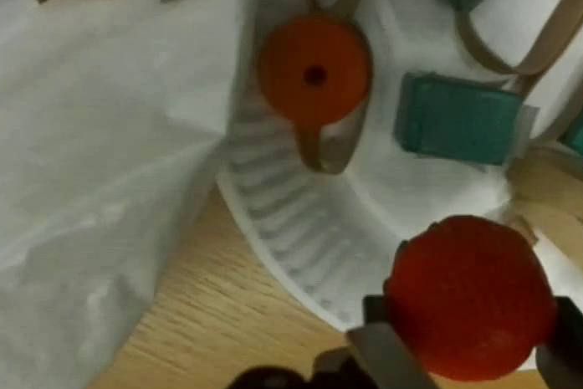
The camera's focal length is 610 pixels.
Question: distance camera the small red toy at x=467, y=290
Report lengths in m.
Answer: About 0.151 m from the camera.

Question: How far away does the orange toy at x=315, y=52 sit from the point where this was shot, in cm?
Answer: That's 19.5 cm.

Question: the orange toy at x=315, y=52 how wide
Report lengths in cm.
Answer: Looks like 3.7 cm.

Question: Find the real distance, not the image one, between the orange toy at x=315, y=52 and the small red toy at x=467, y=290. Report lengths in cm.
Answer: Close to 9.5 cm.

